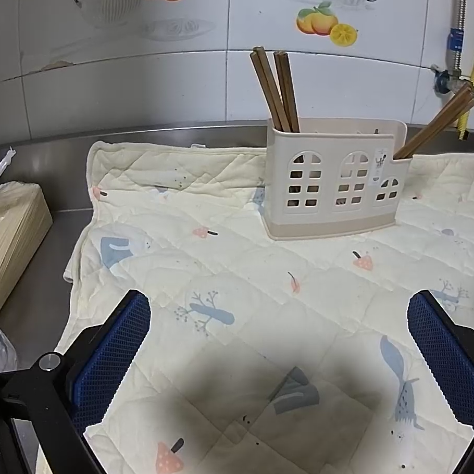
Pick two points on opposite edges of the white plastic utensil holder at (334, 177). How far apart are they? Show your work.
Actual size: about 15.5 cm
Opposite edges: (337, 118), (337, 235)
Size in the image = 235 - 118 = 117 px
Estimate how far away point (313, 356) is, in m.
0.264
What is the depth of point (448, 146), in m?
0.561
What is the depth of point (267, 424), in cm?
20.2
